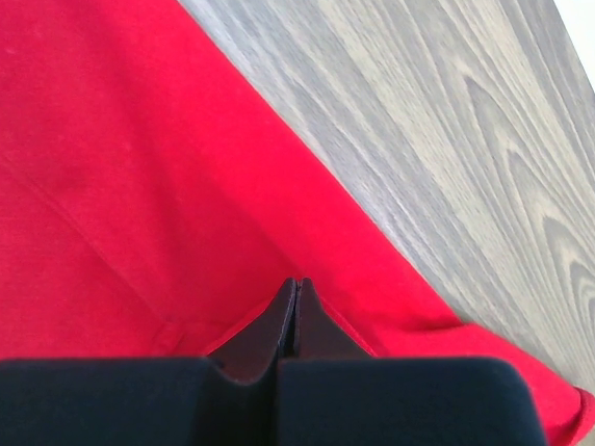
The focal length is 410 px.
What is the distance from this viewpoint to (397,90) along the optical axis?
18.9 centimetres

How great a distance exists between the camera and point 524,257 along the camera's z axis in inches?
8.63

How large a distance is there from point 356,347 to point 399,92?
14.1 centimetres

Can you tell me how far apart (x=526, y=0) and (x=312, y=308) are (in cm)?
19.6

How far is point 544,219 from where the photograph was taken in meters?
0.220

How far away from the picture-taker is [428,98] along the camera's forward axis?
193 mm

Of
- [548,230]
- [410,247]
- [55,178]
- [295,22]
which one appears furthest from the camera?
[548,230]

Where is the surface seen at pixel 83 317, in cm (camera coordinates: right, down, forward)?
(-8.4, 3.7, 16.2)

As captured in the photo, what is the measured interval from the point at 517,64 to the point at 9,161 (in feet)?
0.754

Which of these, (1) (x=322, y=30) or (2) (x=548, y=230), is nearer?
(1) (x=322, y=30)

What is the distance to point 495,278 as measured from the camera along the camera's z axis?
21.6 cm

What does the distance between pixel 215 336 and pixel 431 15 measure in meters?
0.175

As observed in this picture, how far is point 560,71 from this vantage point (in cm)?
21.1

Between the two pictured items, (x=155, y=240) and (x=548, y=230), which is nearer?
(x=155, y=240)

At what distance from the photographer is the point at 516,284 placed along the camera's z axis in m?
0.220

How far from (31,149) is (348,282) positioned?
134mm

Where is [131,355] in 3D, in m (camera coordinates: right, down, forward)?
(-0.068, 0.054, 0.168)

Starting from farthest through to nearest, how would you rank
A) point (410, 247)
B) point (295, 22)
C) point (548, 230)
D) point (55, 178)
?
1. point (548, 230)
2. point (410, 247)
3. point (295, 22)
4. point (55, 178)

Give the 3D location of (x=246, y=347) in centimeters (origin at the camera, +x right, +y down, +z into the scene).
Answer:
(-1.1, 2.6, 8.6)

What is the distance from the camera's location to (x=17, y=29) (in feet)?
0.467

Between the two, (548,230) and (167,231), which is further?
(548,230)

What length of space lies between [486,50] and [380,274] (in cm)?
12.3

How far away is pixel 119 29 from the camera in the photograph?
14.8 cm
